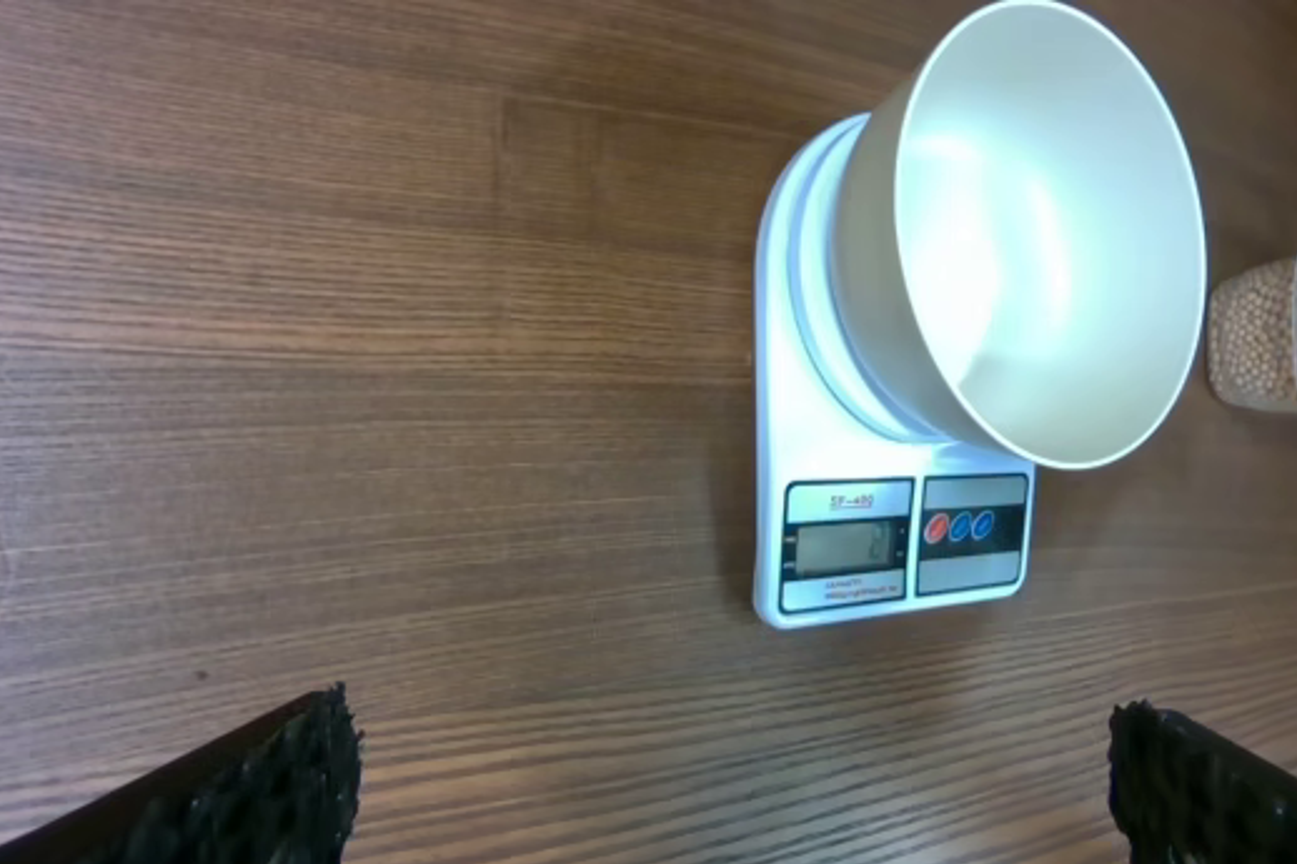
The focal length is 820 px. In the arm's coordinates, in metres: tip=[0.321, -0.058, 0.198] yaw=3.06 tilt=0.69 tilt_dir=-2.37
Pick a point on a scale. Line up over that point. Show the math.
Scale: pixel (892, 504)
Spot straight below the gripper: (460, 570)
Offset right in the picture ≈ 0.176 m
Offset up in the picture ≈ 0.023 m
Picture right, in the arm's axes = (cos(yaw), sin(yaw)) = (cos(3.06), sin(3.06)) = (-0.997, 0.082)
Picture up, in the arm's axes = (-sin(yaw), cos(yaw)) = (-0.082, -0.997)
Move = offset right × picture right + offset up × picture up = 0.176 × (-0.997, 0.082) + 0.023 × (-0.082, -0.997) = (-0.177, -0.008) m
Goal = tip + move = (0.321, -0.058) + (-0.177, -0.008) = (0.144, -0.066) m
Distance to move = √((-0.177)² + (-0.008)²) = 0.177 m
Lined up before the move (within 0.02 m)? 0.177 ≥ 0.02, so no
